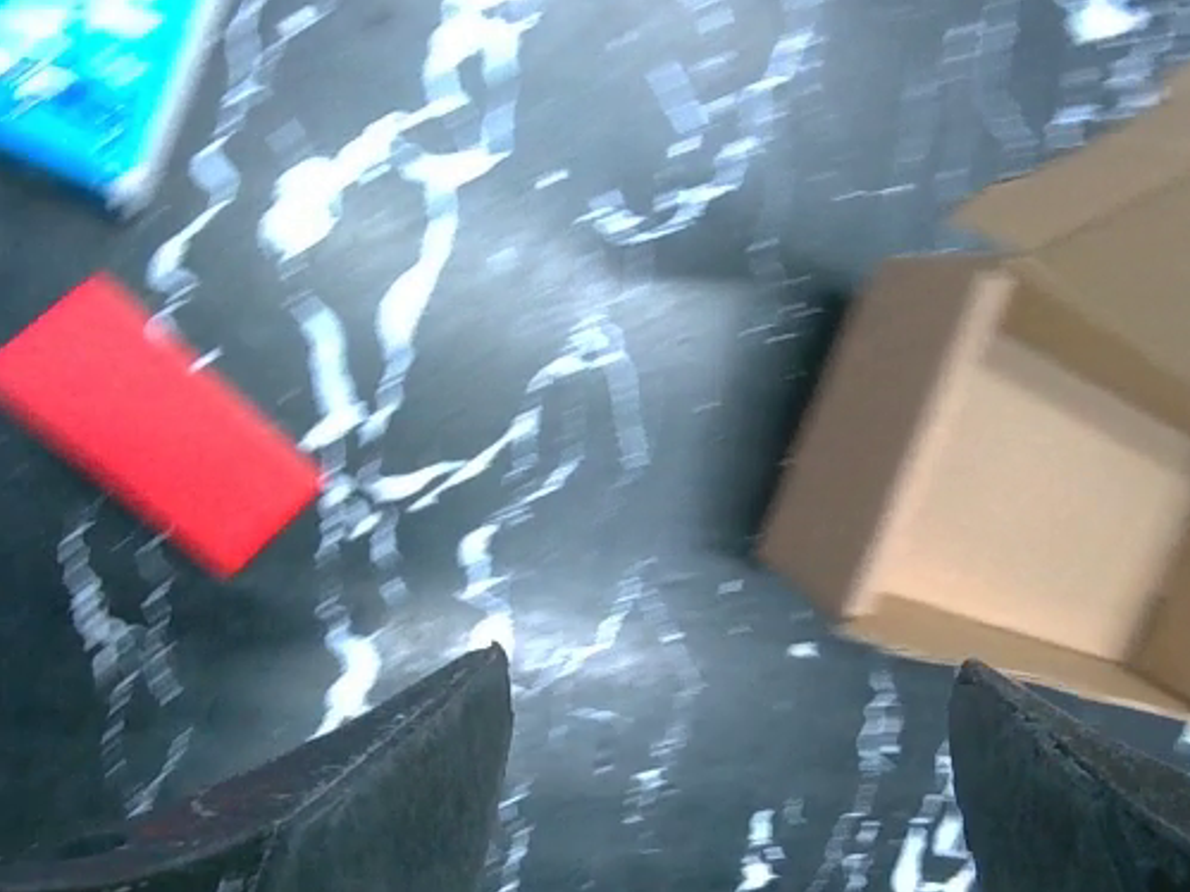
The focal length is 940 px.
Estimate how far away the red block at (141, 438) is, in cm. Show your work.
Actual size: about 3.0 cm
Endpoints: (101, 483), (203, 370)
Size in the image = sqrt((203 - 101)^2 + (483 - 370)^2) = 152 px
Depth = focal length * actual size / size in the image = 940 * 3.0 / 152 = 18.6 cm
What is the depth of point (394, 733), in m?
0.106
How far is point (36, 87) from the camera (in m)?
0.161
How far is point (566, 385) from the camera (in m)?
0.239
